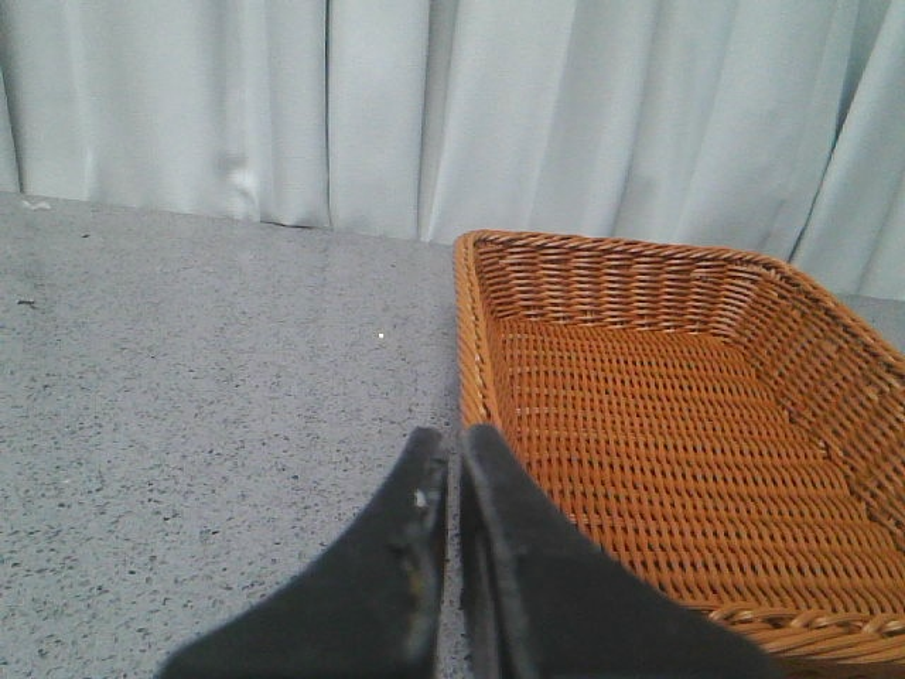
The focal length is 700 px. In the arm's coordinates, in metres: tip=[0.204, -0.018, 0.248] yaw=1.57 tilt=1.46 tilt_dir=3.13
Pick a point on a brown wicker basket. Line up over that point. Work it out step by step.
Brown wicker basket: at (665, 440)
Going straight down, the gripper lands: below the picture
Gap right in the picture ~ 0.140 m
Gap up in the picture ~ 0.219 m
Picture right, in the arm's axes = (cos(yaw), sin(yaw)) = (cos(1.57), sin(1.57)) = (0.001, 1.000)
Picture up, in the arm's axes = (-sin(yaw), cos(yaw)) = (-1.000, 0.001)
Move = gap right * picture right + gap up * picture up = 0.140 * (0.001, 1.000) + 0.219 * (-1.000, 0.001) = (-0.219, 0.140) m
Target = tip + move = (0.204, -0.018) + (-0.219, 0.140) = (-0.015, 0.122) m
Distance to move = sqrt((-0.219)**2 + 0.140**2) = 0.260 m
Lined up before moving (within 0.02 m)? 0.260 >= 0.02, so no
